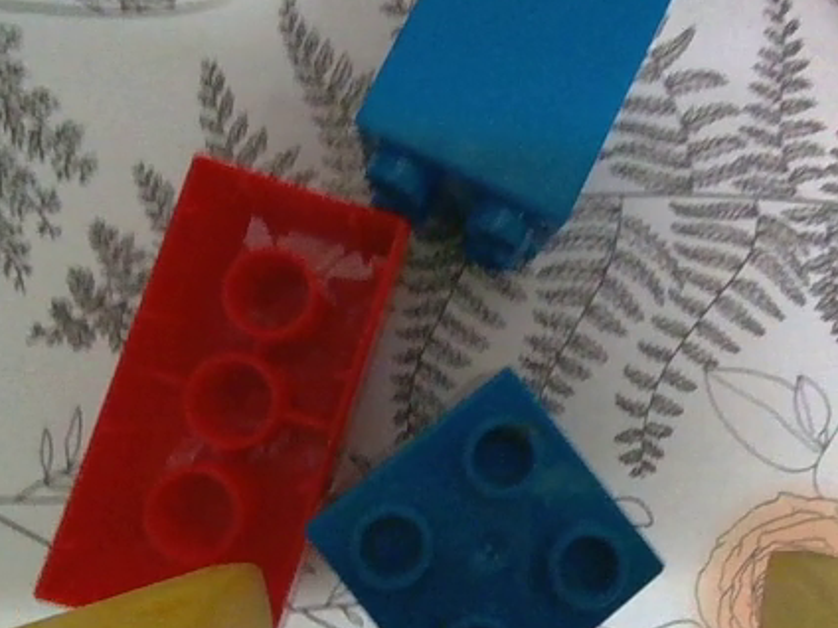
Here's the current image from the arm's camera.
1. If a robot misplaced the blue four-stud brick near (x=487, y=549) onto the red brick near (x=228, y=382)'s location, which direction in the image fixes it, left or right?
Right.
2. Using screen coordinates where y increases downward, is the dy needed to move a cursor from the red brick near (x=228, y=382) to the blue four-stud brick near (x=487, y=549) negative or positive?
Positive.
